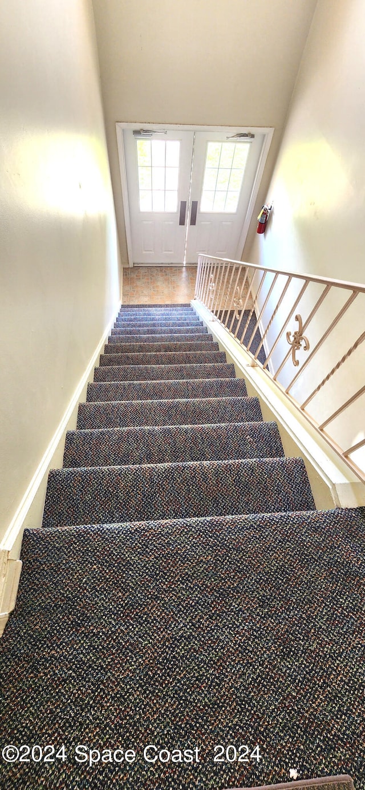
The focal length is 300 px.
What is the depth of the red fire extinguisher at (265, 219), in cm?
379.3
